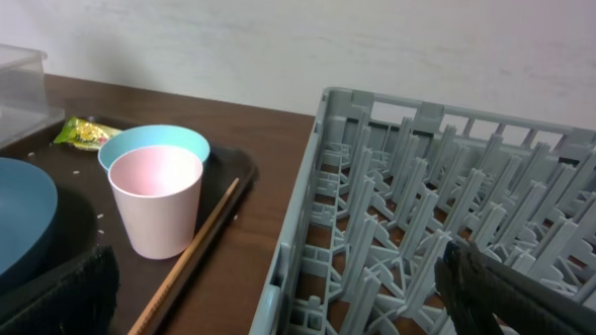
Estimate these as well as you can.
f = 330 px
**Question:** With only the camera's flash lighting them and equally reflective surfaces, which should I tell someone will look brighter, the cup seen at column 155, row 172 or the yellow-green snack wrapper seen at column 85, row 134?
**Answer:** the cup

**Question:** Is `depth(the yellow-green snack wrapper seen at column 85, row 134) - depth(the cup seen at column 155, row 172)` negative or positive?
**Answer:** positive

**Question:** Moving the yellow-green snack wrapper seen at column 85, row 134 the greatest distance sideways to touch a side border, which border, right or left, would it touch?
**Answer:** right

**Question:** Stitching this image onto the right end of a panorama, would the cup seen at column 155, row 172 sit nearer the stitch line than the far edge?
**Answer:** yes

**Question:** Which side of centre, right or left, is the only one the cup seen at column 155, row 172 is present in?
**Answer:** left

